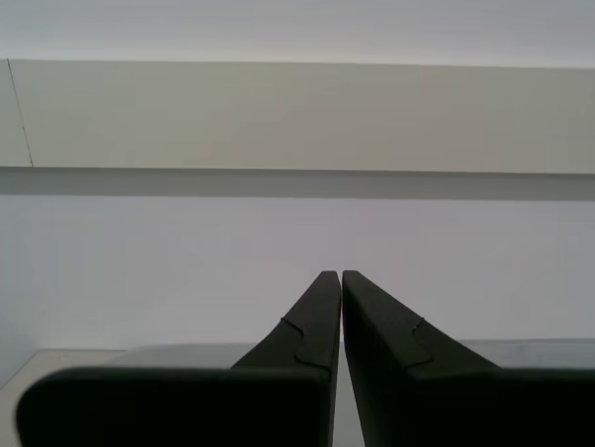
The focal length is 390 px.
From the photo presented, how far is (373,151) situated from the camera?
473 millimetres

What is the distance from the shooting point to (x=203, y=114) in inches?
17.76

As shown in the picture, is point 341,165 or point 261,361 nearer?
point 261,361

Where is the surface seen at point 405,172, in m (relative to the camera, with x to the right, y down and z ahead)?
(0.148, -0.070, 0.531)

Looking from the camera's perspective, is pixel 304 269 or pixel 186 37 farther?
pixel 304 269

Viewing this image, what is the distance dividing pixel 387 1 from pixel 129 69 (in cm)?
30.0

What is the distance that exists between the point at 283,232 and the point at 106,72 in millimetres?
292

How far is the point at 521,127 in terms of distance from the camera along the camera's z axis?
0.466m

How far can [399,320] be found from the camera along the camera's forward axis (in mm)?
73

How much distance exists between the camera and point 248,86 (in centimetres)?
44.1

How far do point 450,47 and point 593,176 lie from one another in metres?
0.284

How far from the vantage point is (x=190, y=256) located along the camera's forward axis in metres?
0.564

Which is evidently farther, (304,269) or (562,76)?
(304,269)

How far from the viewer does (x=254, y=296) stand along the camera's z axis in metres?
0.589

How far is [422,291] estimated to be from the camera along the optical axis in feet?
1.940

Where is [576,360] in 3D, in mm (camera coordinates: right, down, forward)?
(425, 209, 579)

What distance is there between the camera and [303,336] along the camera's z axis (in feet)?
0.218

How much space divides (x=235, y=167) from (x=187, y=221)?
0.402 feet

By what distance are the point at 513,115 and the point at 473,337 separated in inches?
14.02

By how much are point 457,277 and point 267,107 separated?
0.377 metres

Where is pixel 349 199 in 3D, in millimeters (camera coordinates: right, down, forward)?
(72, -33, 538)

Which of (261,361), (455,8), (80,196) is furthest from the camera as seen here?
(80,196)

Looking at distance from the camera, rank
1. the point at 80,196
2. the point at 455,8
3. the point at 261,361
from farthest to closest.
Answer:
the point at 80,196
the point at 455,8
the point at 261,361
